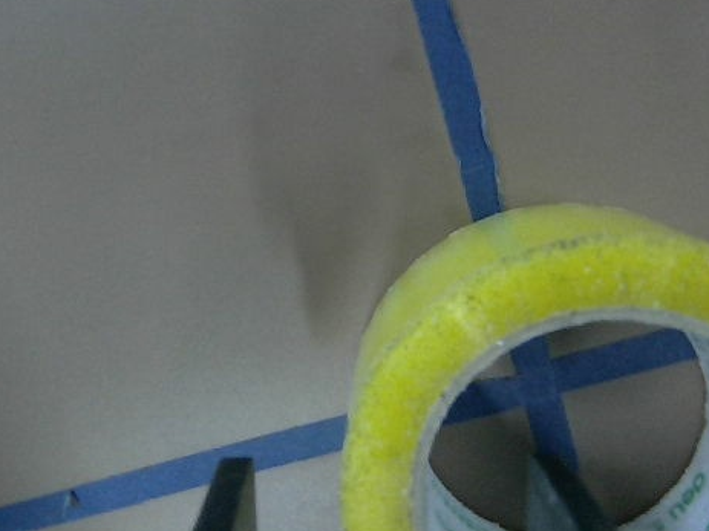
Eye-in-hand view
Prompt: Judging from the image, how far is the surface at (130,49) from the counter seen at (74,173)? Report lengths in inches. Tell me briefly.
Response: Close to 1.4 in.

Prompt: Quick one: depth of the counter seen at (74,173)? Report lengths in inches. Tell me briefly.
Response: Roughly 7.4 in from the viewpoint.

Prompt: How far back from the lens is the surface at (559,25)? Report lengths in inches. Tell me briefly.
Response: I'd say 6.8 in.

